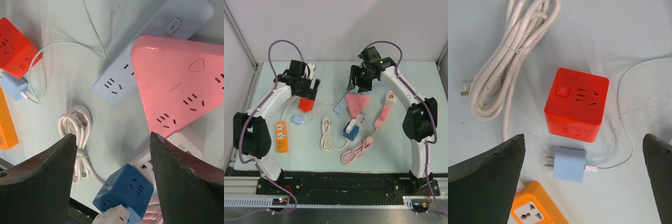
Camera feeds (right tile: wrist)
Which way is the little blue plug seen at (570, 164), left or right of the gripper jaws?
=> left
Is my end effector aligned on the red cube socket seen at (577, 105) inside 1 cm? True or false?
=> false
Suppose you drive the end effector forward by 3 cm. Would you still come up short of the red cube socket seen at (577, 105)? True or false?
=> true
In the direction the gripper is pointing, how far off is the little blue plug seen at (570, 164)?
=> approx. 4.0 cm
